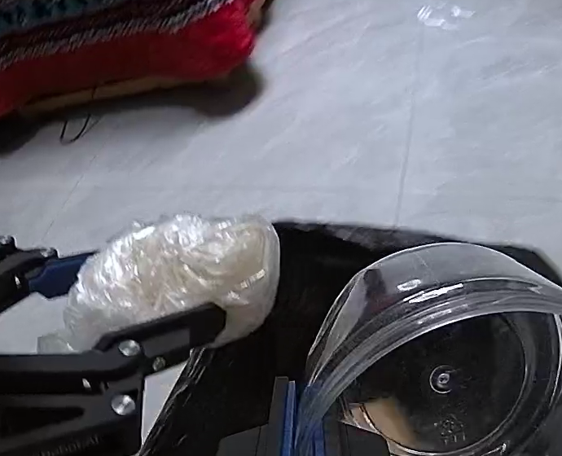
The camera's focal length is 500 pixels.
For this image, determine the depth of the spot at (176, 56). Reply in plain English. The camera sees the spot at (176, 56) at a depth of 100.0 cm.
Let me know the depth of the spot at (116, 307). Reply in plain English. The z-distance from the camera to the spot at (116, 307) is 17.7 cm.
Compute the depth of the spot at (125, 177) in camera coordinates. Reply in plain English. The distance from the camera to the spot at (125, 177) is 102.7 cm.
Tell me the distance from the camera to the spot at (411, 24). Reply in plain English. The distance between the lens and the spot at (411, 24) is 118.1 cm.
